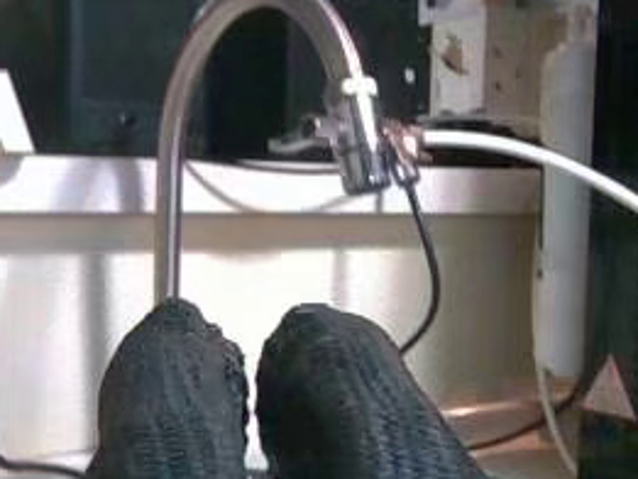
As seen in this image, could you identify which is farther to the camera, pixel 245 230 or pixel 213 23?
pixel 245 230

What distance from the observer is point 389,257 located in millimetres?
821

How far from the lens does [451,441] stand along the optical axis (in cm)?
7.6

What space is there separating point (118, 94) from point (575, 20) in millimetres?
346

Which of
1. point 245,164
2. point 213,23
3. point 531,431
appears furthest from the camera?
point 531,431

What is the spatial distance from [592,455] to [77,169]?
0.429 metres

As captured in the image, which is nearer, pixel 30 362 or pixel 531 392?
pixel 30 362

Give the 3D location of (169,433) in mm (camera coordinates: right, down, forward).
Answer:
(-11, 14, 72)

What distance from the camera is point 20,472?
2.049 ft

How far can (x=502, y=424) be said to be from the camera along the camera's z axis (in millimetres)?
880

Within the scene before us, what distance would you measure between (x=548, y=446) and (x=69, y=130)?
1.554ft

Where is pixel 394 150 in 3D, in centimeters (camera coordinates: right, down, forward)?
(3.5, -4.1, 48.1)

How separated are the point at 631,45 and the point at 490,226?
21.0cm

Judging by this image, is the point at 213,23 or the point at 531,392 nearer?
the point at 213,23

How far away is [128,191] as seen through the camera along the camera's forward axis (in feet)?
2.118

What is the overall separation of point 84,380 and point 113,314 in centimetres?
5.0

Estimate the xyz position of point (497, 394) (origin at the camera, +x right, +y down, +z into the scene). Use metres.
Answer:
(0.156, 0.140, 0.904)

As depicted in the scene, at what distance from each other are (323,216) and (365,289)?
7.4 cm

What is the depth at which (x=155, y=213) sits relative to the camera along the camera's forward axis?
622 millimetres

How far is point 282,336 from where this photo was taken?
93 mm

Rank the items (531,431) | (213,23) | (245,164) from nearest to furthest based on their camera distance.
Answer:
1. (213,23)
2. (245,164)
3. (531,431)

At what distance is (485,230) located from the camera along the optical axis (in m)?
0.874

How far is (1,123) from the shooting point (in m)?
0.568
